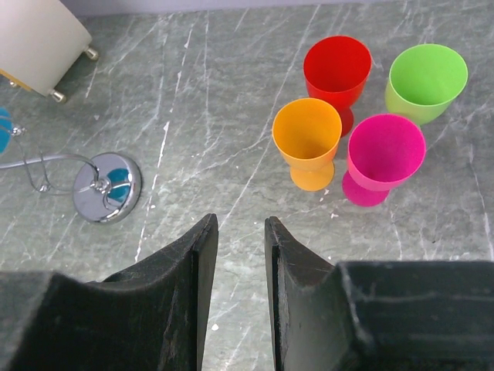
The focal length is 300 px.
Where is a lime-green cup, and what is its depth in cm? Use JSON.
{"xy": [429, 73], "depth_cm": 39.3}
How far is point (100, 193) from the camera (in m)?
0.585
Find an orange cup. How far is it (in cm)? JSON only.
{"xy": [307, 124], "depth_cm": 41.8}
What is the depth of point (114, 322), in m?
0.046
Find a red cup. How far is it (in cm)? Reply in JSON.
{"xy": [338, 62], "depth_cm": 42.3}
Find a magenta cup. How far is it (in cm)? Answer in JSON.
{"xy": [387, 144], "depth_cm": 39.3}
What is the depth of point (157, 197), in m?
0.577
